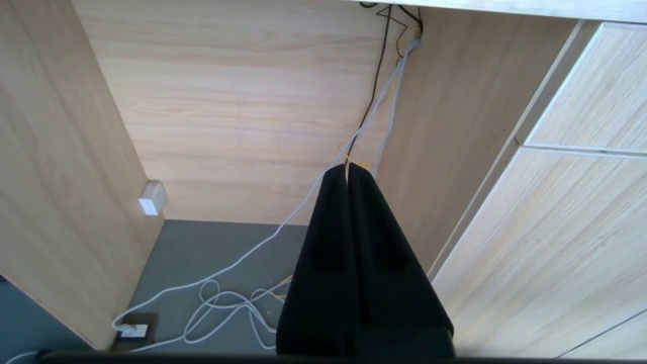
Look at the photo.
Q: So how far away from us is the spot at column 427, row 66 in this picture?
A: 0.622 meters
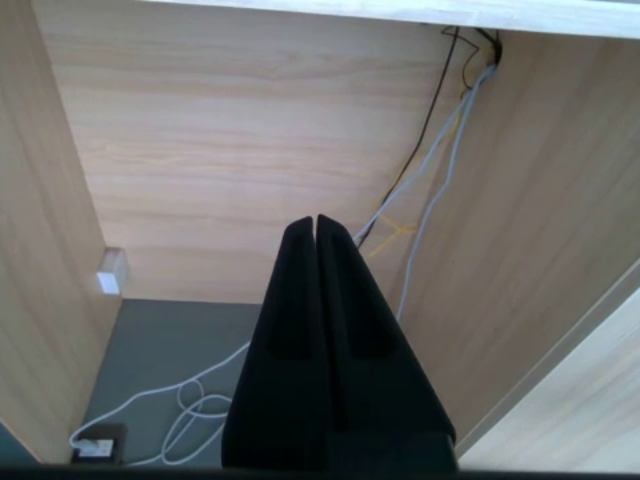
Q: So how far away from us is the spot at column 511, row 179 in this picture?
A: 0.656 meters
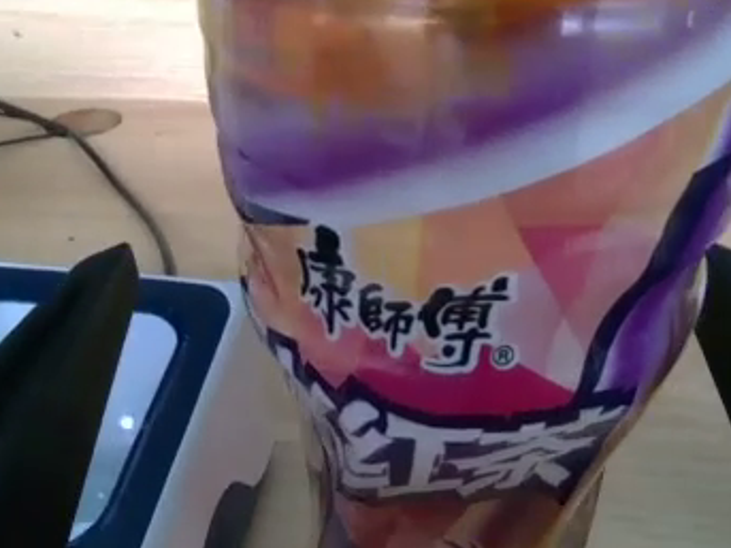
Q: So how far away from us is the spot at column 293, row 482 in this picture?
A: 0.230 meters
